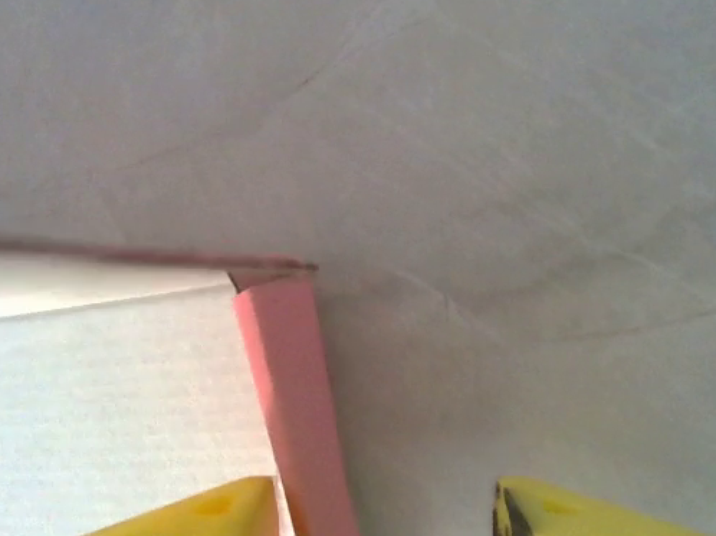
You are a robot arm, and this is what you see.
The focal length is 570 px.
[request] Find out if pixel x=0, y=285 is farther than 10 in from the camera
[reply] Nope.
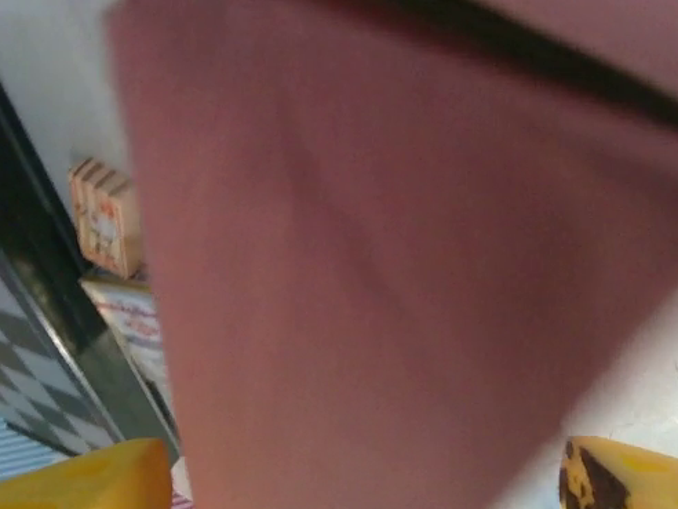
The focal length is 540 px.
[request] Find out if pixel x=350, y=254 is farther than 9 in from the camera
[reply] Nope.
